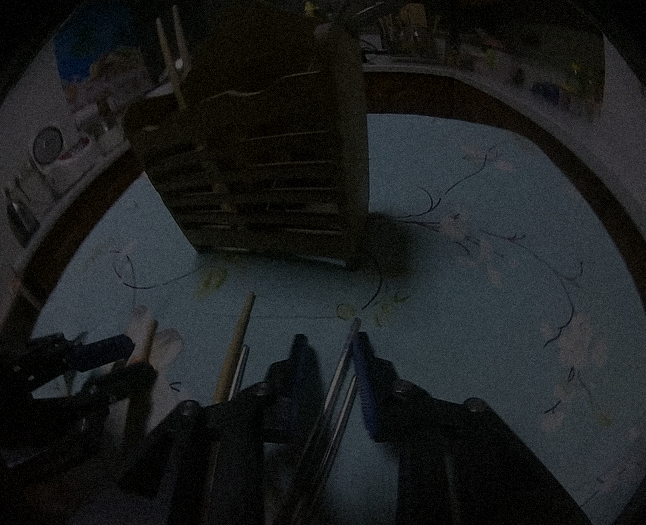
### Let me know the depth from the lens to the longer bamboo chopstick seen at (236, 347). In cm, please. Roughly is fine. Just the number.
12

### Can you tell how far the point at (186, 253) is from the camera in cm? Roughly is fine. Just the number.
18

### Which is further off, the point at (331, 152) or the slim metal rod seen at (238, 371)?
slim metal rod seen at (238, 371)

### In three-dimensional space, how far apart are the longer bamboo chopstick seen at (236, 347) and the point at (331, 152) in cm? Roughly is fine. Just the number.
10

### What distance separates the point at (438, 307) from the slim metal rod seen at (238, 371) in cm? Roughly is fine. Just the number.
11

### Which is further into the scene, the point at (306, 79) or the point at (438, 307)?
point at (438, 307)

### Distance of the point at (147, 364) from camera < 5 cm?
No

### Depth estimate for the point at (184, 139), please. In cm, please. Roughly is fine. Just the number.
9

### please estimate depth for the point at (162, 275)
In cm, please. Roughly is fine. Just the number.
17

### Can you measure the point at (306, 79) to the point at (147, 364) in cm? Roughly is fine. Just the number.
17

